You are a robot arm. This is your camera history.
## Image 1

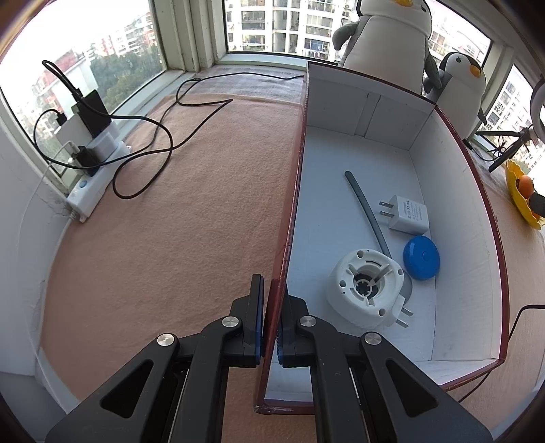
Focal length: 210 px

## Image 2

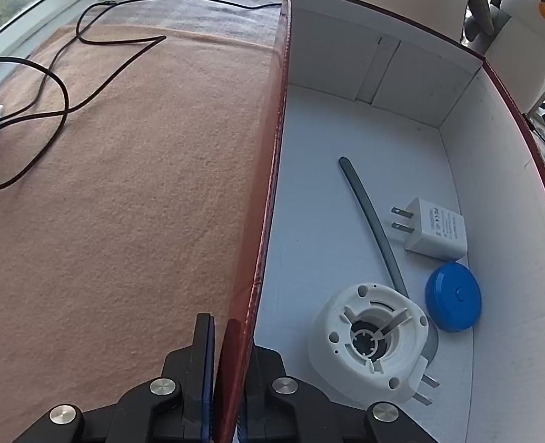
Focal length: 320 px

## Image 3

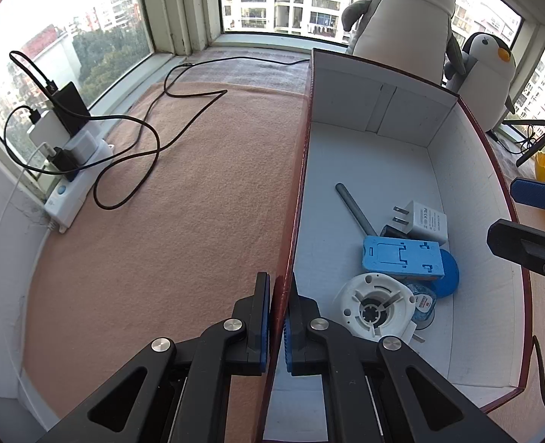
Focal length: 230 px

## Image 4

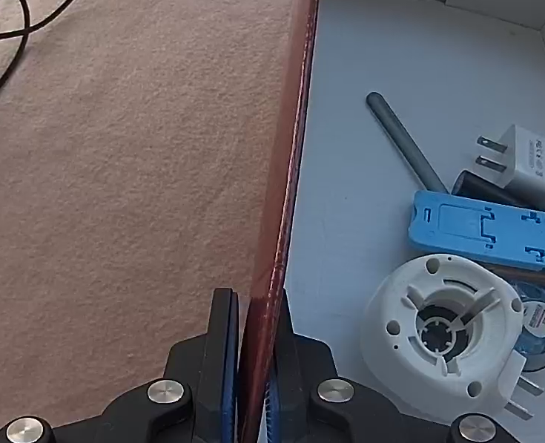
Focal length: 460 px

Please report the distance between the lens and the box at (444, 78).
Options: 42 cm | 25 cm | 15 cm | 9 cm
25 cm
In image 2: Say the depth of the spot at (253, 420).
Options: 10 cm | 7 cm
7 cm
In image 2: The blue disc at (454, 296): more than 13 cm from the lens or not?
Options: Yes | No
Yes
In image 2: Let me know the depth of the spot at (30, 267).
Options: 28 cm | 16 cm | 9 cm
16 cm
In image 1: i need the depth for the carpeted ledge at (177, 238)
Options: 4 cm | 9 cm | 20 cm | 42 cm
20 cm
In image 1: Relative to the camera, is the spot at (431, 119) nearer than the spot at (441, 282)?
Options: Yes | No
No
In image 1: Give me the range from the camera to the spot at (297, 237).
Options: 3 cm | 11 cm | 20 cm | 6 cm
20 cm
